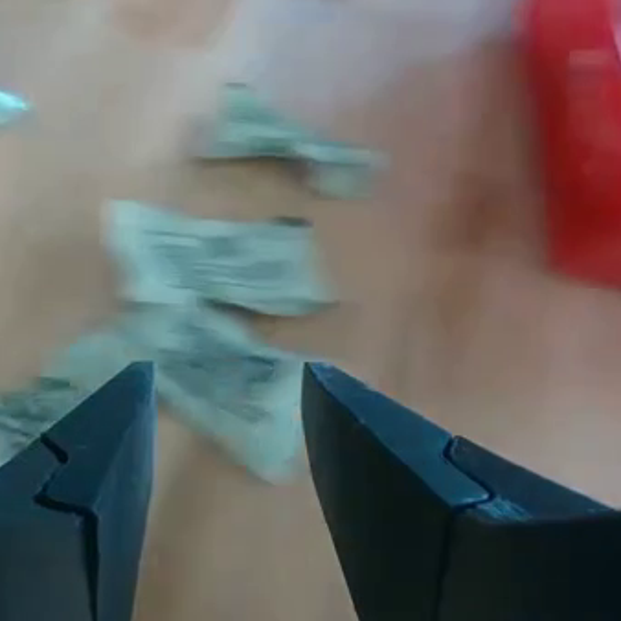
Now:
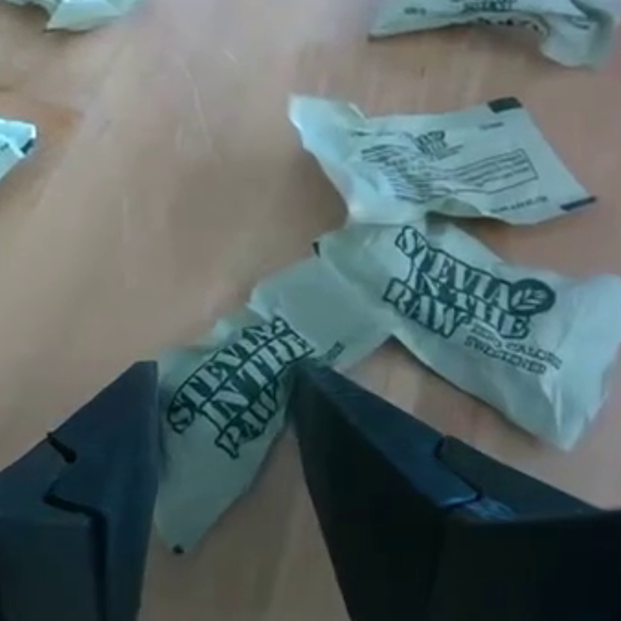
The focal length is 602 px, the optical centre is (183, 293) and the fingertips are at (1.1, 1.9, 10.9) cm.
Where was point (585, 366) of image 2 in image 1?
[287, 422]
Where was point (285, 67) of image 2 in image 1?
[127, 175]
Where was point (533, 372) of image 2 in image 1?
[253, 424]
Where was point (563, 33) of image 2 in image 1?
[330, 175]
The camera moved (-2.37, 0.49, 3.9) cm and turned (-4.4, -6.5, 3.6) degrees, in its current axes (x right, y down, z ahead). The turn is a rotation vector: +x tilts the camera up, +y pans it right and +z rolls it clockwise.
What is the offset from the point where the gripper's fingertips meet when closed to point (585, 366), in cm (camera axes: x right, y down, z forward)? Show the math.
Same point in image 1: (287, 422)
Lens distortion: small
Corrected for the turn = (287, 422) rotated by (4.4, 6.5, -3.6) degrees = (364, 368)
Disparity in x = 364 - 585 = -221 px
Pixels from centre = 364 - 183 = 181 px
Depth = (focal length × move right - pixels from centre × move ahead) / disparity = (602 × (-2.37) - 181 × 3.9) / (-221) = (-1426.74 - 705.9) / (-221) = -2132.64 / (-221) = 9.6 cm
Right of the camera = (x - centre x) × depth / focal length = (585 - 183) × 9.6 / 602 = 6.4 cm
Down from the camera = (y - centre y) × depth / focal length = (366 - 293) × 9.6 / 602 = 1.2 cm
Offset = (right, down, depth) - fingertips = (6.4, 1.2, 9.6) - (1.1, 1.9, 10.9) = (5.3, -0.7, -1.3) cm
If I closed now, would that point be between the fingertips? no
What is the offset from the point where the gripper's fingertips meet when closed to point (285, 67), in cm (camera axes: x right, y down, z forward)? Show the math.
Same point in image 1: (127, 175)
Lens distortion: small
Corrected for the turn = (127, 175) rotated by (4.4, 6.5, -3.6) degrees = (186, 129)
Disparity in x = 186 - 285 = -99 px
Pixels from centre = 186 - 183 = 3 px
Depth = (focal length × move right - pixels from centre × move ahead) / disparity = (602 × (-2.37) - 3 × 3.9) / (-99) = (-1426.74 - 11.7) / (-99) = -1438.44 / (-99) = 14.5 cm
Right of the camera = (x - centre x) × depth / focal length = (285 - 183) × 14.5 / 602 = 2.5 cm
Down from the camera = (y - centre y) × depth / focal length = (67 - 293) × 14.5 / 602 = -5.4 cm
Offset = (right, down, depth) - fingertips = (2.5, -5.4, 14.5) - (1.1, 1.9, 10.9) = (1.4, -7.3, 3.6) cm
If I closed now, would that point be between the fingertips? no
